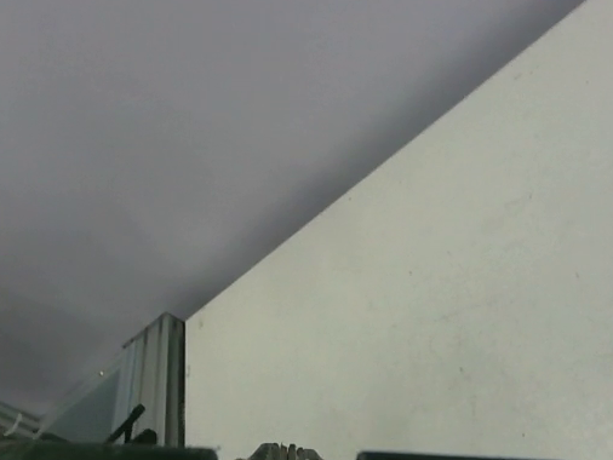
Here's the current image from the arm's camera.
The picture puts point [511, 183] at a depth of 40.6cm.
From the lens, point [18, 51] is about 46.4cm away.
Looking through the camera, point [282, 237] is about 63.5cm away.
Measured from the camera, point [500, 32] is 56.0cm away.
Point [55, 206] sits 55.0cm from the camera.
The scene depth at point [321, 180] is 60.7cm.
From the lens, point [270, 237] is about 63.1cm away.
